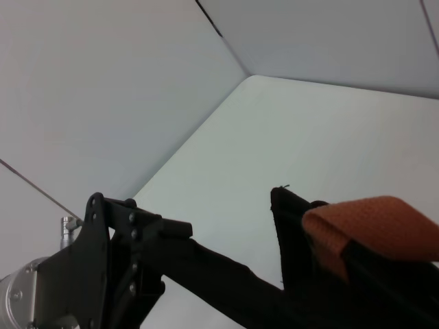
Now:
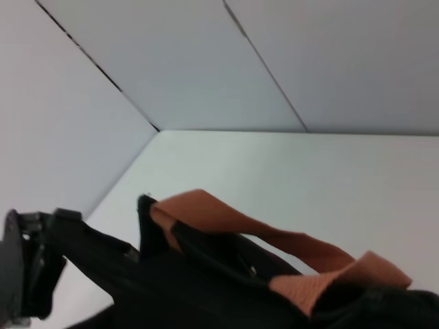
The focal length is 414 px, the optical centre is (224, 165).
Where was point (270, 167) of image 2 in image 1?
[399, 141]
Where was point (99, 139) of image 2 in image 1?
[183, 79]
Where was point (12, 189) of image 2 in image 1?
[89, 126]
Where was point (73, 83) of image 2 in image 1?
[161, 11]
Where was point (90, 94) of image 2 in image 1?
[178, 26]
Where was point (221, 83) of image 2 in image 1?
[348, 25]
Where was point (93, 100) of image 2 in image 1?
[181, 33]
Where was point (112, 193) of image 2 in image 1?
[192, 141]
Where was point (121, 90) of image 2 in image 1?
[213, 24]
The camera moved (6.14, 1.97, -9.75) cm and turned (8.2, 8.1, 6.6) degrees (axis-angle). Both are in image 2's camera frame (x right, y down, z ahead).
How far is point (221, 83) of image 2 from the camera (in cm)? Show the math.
Same point in image 1: (348, 25)
Lens distortion: small
With the camera's turn undone = (348, 25) rotated by (-8.2, -8.1, -6.6) degrees = (271, 82)
Shift in x = 271 − 221 = 50 px
Pixels from centre = 271 − 224 = 47 px
Depth = (focal length × move right − pixels from centre × move ahead) / shift = (414 × 6.14 − 47 × (-9.75)) / 50 = (2541.96 − (-458.25)) / 50 = 3000.21 / 50 = 60.0 cm
